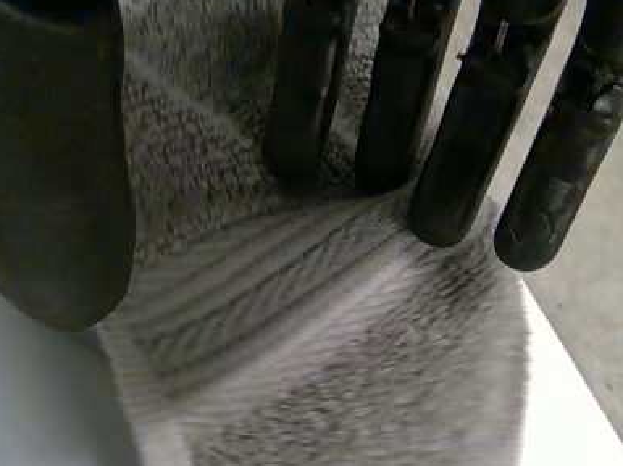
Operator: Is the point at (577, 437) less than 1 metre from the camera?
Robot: Yes
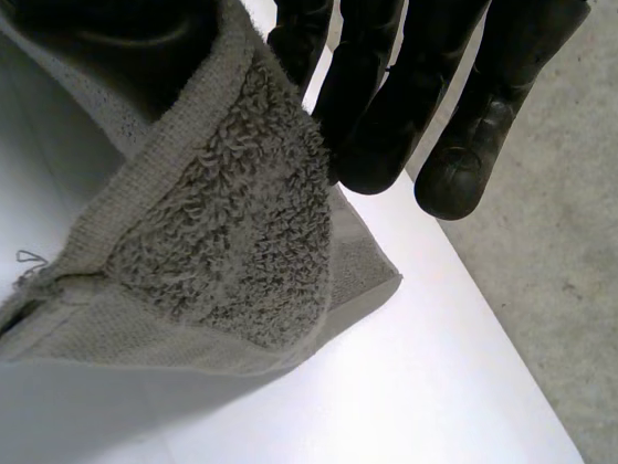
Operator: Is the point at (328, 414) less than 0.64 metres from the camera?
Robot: Yes
